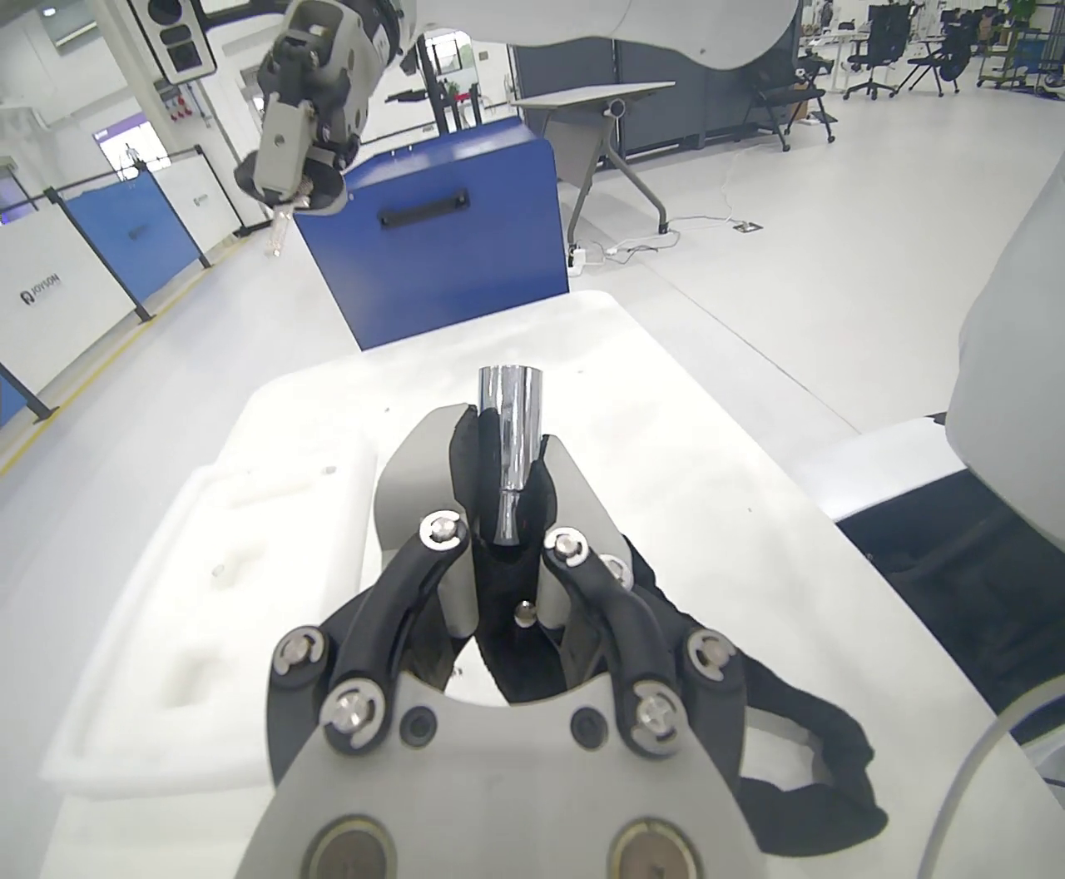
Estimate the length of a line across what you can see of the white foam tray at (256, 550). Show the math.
Real span ≈ 28.7 cm
Edge pixels: (145, 795), (300, 458)
Span in the image = √((300 − 145)² + (795 − 458)²) = 371 px
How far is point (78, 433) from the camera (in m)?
2.117
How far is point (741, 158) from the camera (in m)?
3.187
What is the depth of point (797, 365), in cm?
132.5
